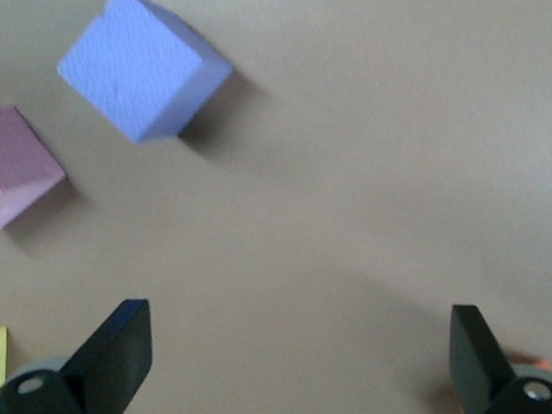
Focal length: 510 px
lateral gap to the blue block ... 9.1 cm left
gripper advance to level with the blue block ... 11.1 cm
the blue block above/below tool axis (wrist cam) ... 9.1 cm up
